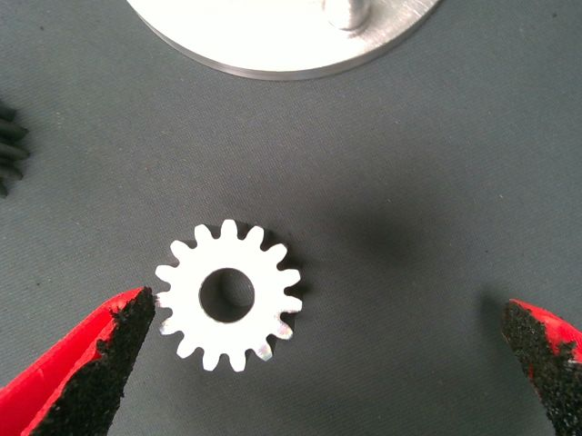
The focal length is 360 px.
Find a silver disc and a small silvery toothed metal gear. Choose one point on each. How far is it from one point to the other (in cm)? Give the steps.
Silver disc: at (271, 40), depth ~ 11.9 cm
Small silvery toothed metal gear: at (227, 252), depth ~ 10.3 cm
Gap across the image ~ 7.1 cm
Depth gap = 11.9 - 10.3 = 1.6 cm
Straight-line distance = sqrt(gap across the image**2 + depth gap**2) = sqrt(7.1**2 + 1.6**2) = 7.3 cm
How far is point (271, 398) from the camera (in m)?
0.118
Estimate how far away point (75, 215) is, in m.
0.123
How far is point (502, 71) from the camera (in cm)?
12.0
